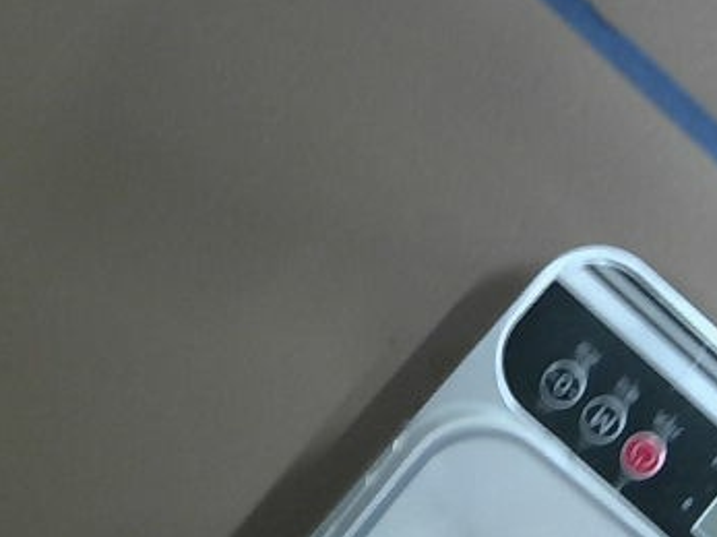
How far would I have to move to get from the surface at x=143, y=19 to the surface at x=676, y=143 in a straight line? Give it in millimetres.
151
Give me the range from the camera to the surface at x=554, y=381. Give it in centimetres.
24
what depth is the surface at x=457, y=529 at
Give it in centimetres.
23
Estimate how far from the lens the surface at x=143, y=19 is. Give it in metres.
0.26
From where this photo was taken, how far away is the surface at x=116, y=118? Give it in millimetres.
261
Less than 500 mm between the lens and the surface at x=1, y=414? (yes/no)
Yes.
